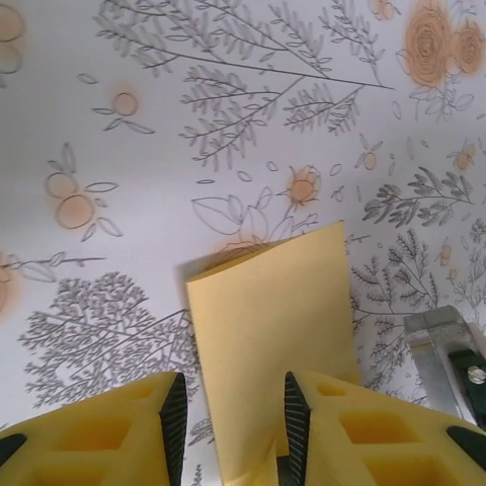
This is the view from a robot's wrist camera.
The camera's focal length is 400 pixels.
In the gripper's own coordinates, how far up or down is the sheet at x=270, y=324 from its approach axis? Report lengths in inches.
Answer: 1.8 down
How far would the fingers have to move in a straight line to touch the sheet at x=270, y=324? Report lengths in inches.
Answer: 3.9
